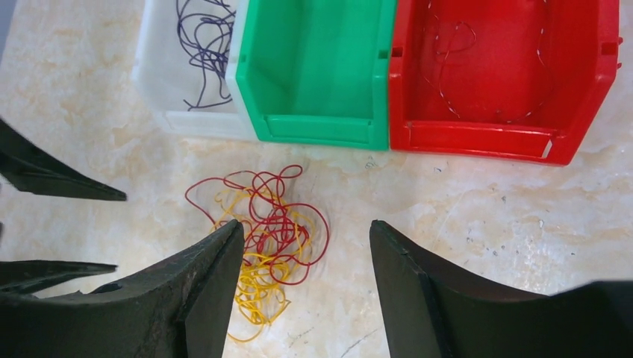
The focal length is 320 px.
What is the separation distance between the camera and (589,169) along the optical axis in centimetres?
23.3

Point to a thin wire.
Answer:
(451,46)

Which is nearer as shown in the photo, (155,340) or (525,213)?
(155,340)

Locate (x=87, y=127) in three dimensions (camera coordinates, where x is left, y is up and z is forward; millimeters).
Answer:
(315, 75, 440)

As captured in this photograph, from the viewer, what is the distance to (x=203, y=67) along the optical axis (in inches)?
14.18

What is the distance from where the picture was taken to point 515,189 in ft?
0.817

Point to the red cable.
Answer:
(287, 224)

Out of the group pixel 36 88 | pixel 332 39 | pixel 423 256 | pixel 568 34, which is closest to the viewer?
pixel 423 256

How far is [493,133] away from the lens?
0.219m

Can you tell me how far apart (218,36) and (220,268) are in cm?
32.2

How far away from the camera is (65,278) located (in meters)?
0.242

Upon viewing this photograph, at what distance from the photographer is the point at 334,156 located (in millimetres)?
306

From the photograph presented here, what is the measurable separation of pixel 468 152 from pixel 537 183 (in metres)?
0.062

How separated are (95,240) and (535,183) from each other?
487 millimetres

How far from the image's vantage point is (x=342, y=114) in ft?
1.002

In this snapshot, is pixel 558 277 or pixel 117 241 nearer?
pixel 558 277

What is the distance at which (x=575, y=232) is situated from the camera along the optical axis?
232 millimetres

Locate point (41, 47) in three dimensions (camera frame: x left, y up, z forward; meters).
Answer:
(0.431, 0.210, 0.499)

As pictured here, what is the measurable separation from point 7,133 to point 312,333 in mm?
275
